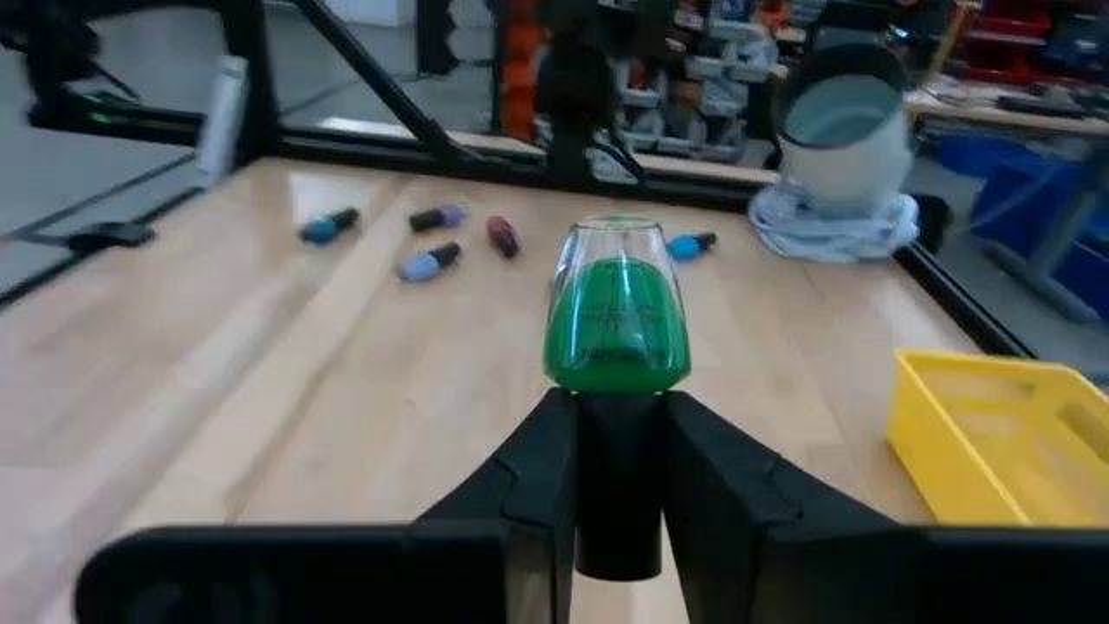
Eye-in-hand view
- the green nail polish bottle breadth: 2.3 cm
- the green nail polish bottle observed depth: 9.3 cm
